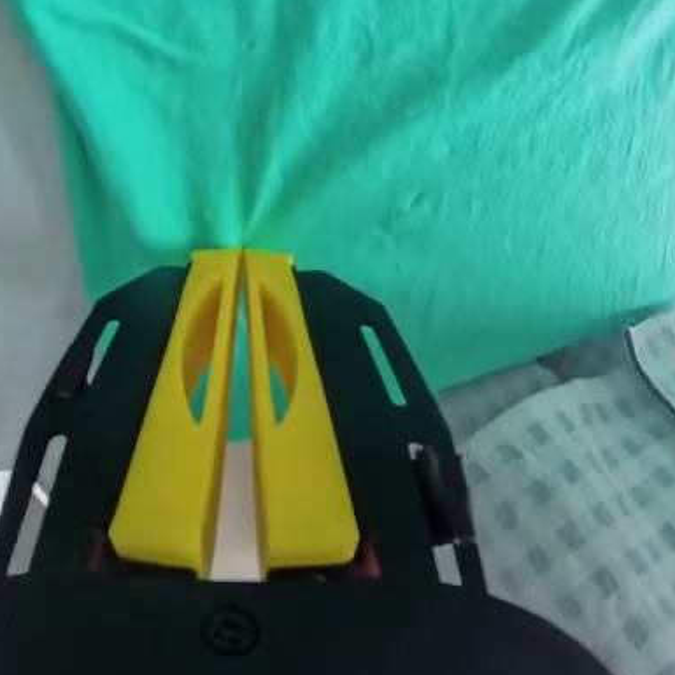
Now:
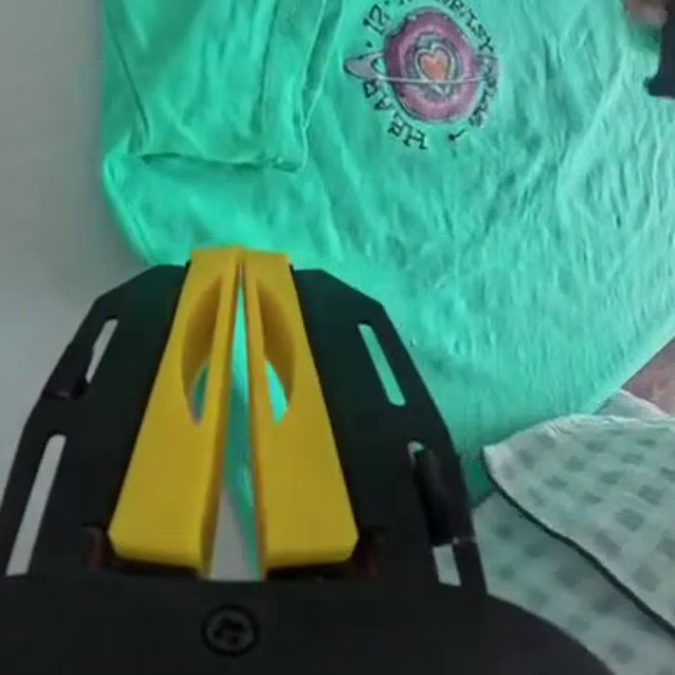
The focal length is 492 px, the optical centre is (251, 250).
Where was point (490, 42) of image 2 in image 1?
out of view
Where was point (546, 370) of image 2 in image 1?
[534, 272]
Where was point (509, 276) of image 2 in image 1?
[520, 133]
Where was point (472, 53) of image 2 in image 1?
out of view
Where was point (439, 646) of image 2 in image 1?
on the gripper
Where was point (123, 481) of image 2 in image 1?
on the gripper
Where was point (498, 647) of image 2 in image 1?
on the gripper
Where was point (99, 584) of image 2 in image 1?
on the gripper
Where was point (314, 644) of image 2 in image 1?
on the gripper
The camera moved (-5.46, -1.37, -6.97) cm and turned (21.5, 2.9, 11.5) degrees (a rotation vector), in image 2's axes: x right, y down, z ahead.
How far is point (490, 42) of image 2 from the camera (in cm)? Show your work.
Match in image 1: out of view, so can't triangulate
Estimated depth: about 25.6 cm
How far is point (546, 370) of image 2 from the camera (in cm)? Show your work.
Match in image 1: (534, 272)
Lens distortion: too large to triangulate
Estimated depth: about 30.1 cm
